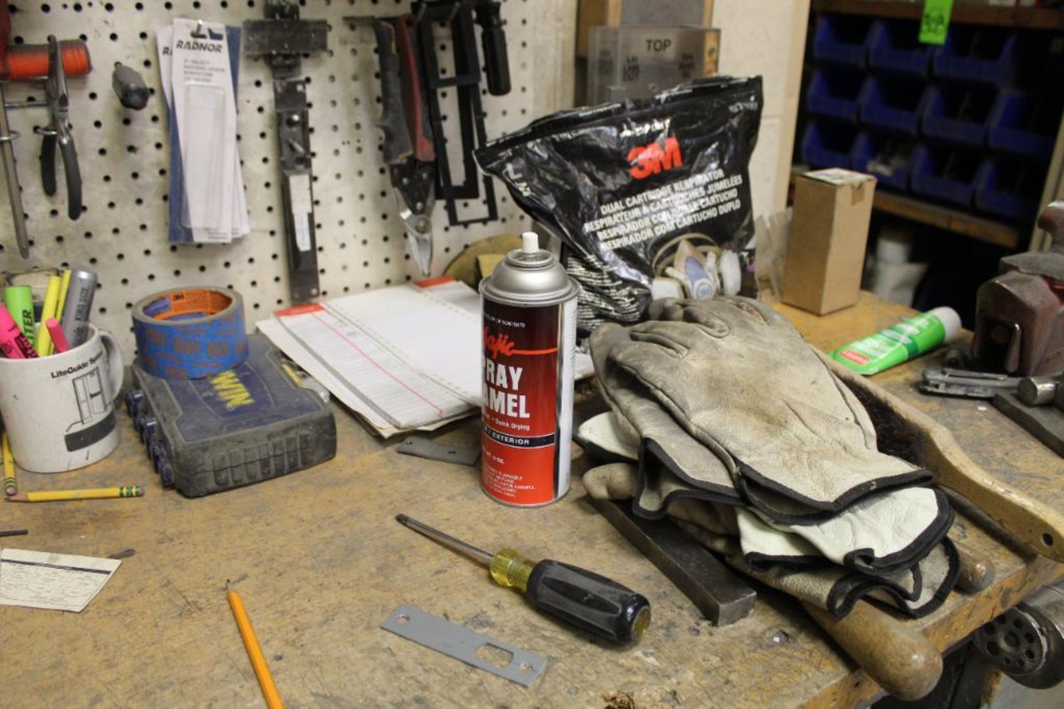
Operator: the cardboard box near 828,240, width
a: 0.079 meters b: 0.141 meters
Robot: a
Operator: gripper aperture needed for the screwdriver?
a: 0.009 meters b: 0.032 meters c: 0.017 meters d: 0.005 meters
Robot: b
Operator: Give me the range from the camera to the cardboard box near 828,240.
a: 1.273 meters b: 0.264 meters c: 0.579 meters
Robot: a
Operator: the spray paint can vs the leather work glove near 807,575, which is bigger irl
a: the spray paint can b: the leather work glove
Robot: b
Operator: Grasp planning: width of the spray paint can?
a: 0.102 meters b: 0.063 meters
Robot: b
Operator: Work out how long the cardboard box near 828,240 is.
a: 0.151 meters b: 0.312 meters c: 0.073 meters
Robot: a
